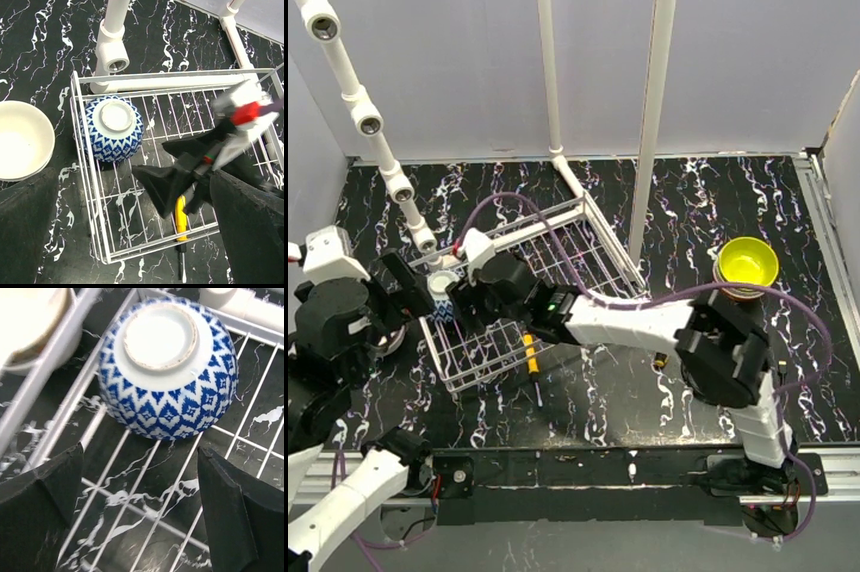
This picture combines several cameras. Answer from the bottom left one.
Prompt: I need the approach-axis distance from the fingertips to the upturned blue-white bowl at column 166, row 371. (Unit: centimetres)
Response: Roughly 5.6 cm.

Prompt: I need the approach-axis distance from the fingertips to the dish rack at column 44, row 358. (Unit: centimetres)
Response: Roughly 6.3 cm.

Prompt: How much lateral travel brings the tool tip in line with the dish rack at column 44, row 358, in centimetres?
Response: 6.1 cm to the left.

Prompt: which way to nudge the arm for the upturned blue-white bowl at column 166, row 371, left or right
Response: Right.

